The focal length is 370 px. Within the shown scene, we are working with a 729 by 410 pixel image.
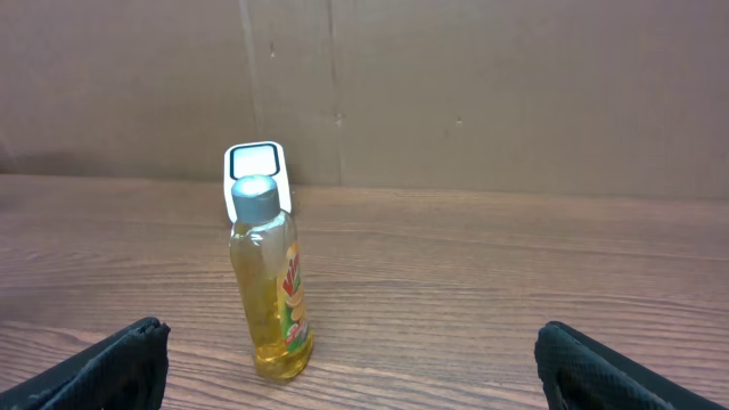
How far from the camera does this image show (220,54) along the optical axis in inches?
23.75

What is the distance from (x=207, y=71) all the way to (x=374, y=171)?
328mm

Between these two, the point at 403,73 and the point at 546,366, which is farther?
the point at 403,73

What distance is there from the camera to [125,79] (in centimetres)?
66.5

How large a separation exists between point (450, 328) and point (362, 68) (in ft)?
1.318

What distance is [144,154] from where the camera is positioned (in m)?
0.728

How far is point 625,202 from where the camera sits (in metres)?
0.551

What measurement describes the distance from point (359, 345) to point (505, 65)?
43.1cm

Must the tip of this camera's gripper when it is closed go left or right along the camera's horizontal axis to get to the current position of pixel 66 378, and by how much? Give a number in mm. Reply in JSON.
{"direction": "left", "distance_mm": 51}

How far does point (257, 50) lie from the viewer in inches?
23.14

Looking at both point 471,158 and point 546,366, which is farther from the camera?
point 471,158

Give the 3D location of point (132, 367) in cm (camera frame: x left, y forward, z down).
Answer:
(5.0, 8.0, 3.6)

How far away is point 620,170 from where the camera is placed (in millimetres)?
550

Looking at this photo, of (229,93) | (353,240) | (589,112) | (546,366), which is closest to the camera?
(546,366)

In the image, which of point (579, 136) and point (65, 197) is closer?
point (579, 136)

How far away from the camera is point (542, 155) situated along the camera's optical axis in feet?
1.854

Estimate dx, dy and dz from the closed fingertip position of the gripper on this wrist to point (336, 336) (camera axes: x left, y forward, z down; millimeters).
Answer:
(22, 243, 87)

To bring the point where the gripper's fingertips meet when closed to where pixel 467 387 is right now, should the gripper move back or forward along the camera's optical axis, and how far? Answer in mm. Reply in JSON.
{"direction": "forward", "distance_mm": 190}

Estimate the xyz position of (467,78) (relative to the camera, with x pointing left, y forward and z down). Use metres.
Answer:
(-0.156, 0.541, -0.184)

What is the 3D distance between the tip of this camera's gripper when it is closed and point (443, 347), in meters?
0.255

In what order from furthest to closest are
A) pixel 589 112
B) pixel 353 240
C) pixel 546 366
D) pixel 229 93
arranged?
pixel 229 93 > pixel 589 112 > pixel 353 240 > pixel 546 366

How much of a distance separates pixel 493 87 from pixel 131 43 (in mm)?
608

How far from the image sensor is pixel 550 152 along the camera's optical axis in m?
0.561

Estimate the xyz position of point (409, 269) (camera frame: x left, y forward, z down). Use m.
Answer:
(-0.056, 0.427, 0.076)

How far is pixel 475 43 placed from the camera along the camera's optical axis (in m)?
0.520

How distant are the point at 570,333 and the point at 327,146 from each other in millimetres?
576

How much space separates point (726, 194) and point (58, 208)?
1.046 meters
